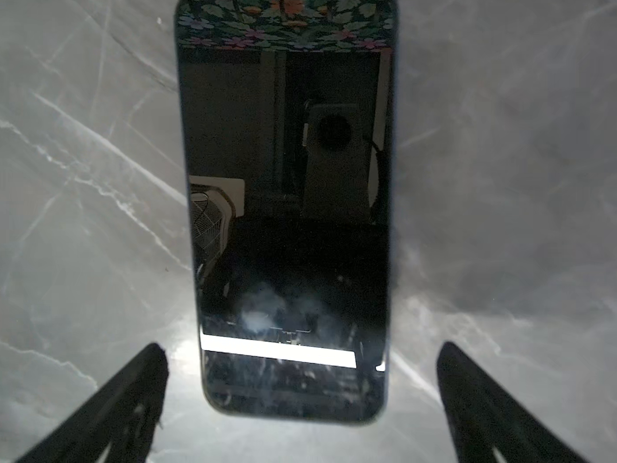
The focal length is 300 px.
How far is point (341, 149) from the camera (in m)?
0.11
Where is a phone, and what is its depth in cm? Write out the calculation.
Position in the image: (285, 45)
Opposite edges: (190, 197), (389, 197)
Span in pixels = 389 - 190 = 199 px
Physical span ~ 7.4 cm
Distance = focal length * physical span / span in pixels = 300 * 7.4 / 199 = 11.2 cm
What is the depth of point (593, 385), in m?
0.11
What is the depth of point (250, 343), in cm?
11.5
